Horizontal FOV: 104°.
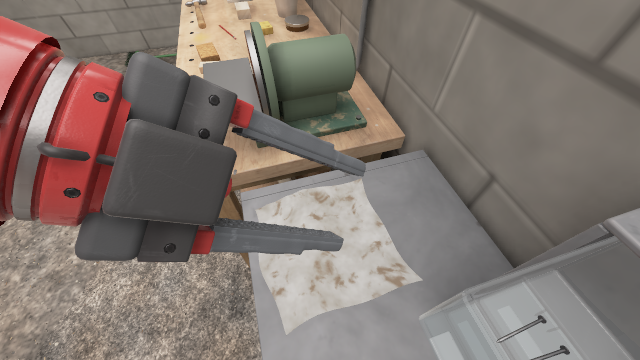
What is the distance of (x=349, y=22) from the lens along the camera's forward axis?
867 mm

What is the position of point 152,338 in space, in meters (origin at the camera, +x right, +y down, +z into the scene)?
(-0.765, 0.724, 1.146)

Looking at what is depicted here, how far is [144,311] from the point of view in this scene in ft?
3.983

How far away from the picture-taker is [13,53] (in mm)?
69

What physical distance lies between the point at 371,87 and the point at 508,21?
478 millimetres

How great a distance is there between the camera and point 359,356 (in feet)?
1.207

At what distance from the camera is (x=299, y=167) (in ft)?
2.155

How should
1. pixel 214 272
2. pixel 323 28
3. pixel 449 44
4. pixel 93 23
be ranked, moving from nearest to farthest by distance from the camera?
1. pixel 449 44
2. pixel 323 28
3. pixel 214 272
4. pixel 93 23

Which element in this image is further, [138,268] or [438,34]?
[138,268]

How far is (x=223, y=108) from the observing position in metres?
0.112

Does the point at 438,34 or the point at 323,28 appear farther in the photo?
the point at 323,28

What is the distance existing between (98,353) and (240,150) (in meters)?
1.237

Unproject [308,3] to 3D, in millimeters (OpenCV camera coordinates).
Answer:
(-59, -900, 1279)

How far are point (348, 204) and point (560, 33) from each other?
1.295ft

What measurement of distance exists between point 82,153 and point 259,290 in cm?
39.9

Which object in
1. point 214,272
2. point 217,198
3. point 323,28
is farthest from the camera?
point 214,272

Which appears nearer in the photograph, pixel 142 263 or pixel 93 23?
pixel 142 263

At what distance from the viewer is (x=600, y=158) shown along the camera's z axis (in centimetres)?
29.6

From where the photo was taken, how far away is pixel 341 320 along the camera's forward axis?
39.6 centimetres

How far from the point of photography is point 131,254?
0.331 ft

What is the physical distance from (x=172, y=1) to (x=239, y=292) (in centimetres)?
294.3

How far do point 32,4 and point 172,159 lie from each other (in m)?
3.762

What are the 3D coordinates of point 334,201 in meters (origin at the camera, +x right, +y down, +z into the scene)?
(0.031, 0.045, 0.530)
